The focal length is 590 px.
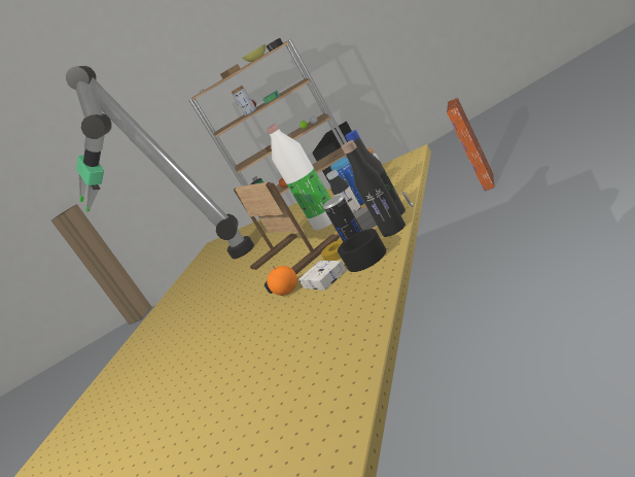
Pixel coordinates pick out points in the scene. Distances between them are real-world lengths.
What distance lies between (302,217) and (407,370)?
25.32 inches

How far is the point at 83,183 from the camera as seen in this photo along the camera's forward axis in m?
1.75

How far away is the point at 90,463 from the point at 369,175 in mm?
814

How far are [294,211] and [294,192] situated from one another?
0.33 metres

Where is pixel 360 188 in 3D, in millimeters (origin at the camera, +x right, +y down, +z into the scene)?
(97, -113, 1315)

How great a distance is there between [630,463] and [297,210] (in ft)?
3.76

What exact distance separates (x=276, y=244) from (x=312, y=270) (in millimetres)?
419

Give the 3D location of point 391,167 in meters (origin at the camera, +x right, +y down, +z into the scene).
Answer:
(0.229, -0.219, 1.816)

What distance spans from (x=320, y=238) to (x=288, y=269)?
0.841 feet

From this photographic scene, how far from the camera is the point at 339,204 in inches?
51.82

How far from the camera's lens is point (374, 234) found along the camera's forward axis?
4.182 ft

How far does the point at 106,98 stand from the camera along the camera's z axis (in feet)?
5.44

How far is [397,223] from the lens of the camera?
1341 millimetres

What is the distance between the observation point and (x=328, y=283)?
1.28 m

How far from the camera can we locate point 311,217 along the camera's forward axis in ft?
5.39

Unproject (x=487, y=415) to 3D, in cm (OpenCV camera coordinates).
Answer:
(47.0, 49.0, 163.7)

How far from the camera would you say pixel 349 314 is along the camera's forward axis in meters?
1.12

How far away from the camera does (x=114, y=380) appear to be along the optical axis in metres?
1.46
